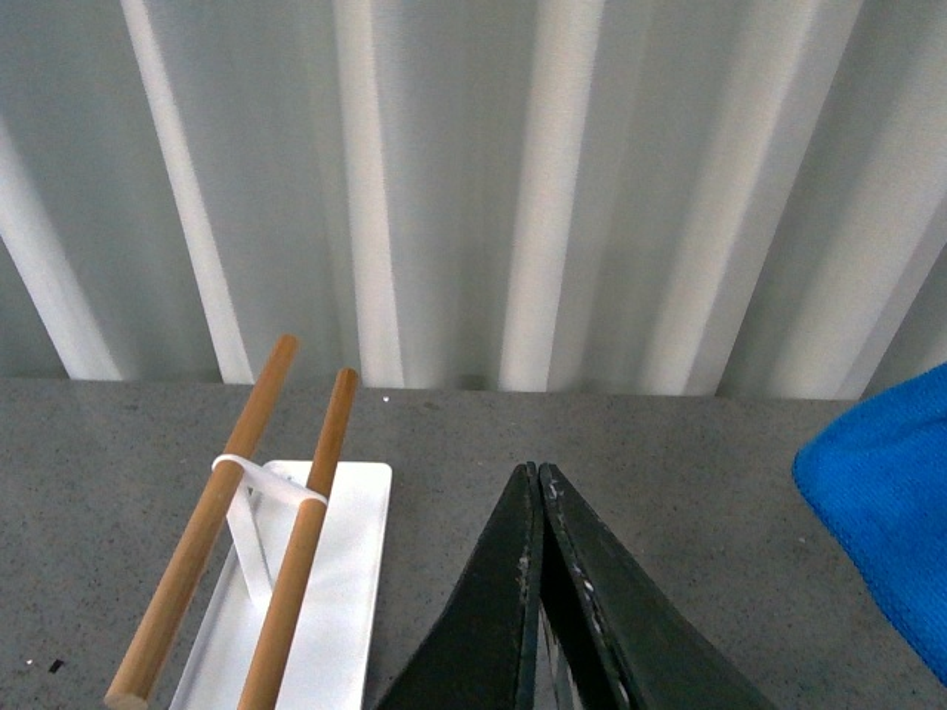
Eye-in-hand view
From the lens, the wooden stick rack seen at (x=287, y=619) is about 26.2 centimeters away.
